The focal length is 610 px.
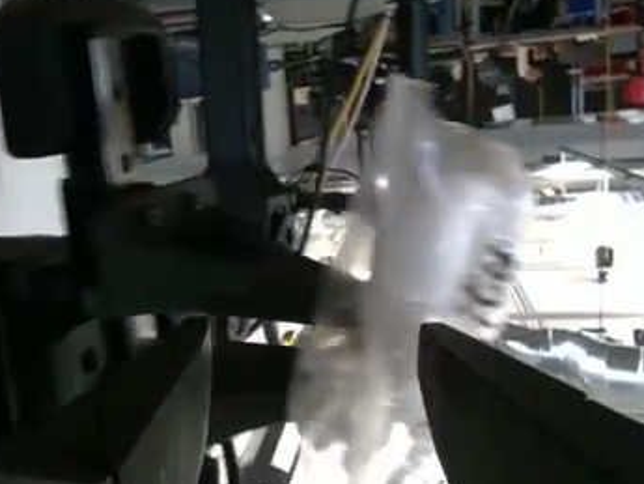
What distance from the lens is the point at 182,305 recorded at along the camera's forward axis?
6.20 inches

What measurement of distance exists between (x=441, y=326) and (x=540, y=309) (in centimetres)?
455.6

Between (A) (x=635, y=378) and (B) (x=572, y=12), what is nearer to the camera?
(A) (x=635, y=378)

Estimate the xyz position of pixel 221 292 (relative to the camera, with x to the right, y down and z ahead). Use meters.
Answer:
(-0.027, 0.013, 0.157)

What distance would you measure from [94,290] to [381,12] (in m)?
0.994

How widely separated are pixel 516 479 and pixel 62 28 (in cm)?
13.8

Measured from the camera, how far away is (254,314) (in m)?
0.157

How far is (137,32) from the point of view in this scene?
176 millimetres

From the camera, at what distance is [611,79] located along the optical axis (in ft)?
16.226

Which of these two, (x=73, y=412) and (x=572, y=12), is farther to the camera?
(x=572, y=12)

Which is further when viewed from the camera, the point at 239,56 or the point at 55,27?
the point at 239,56

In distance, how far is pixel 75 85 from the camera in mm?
151

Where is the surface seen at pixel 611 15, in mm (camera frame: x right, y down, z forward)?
(2173, -1713, 4786)

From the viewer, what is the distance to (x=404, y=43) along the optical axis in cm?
99.6

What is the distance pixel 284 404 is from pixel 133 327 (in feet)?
0.172

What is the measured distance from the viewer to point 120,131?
0.170 m

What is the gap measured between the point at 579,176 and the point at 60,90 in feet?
17.971

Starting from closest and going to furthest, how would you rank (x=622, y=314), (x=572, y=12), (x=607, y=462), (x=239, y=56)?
(x=607, y=462)
(x=239, y=56)
(x=622, y=314)
(x=572, y=12)

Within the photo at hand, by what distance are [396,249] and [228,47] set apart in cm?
39.6

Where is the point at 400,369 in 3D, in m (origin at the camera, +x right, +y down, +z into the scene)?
(0.016, 0.027, 0.129)

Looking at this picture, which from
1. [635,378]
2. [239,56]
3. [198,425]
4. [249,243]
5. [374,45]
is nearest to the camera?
[198,425]

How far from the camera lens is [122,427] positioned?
6.5cm

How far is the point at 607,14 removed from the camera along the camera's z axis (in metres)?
4.788
